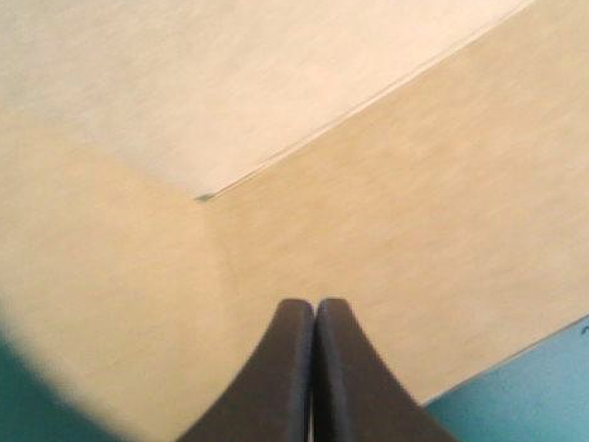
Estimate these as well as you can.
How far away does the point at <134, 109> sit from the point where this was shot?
0.227 m.
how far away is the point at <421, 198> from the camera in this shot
0.199 m.
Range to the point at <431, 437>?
0.076 m.
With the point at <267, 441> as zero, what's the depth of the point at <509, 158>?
0.120 m.
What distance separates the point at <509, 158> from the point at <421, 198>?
0.030 m.
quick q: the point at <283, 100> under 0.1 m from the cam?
No.
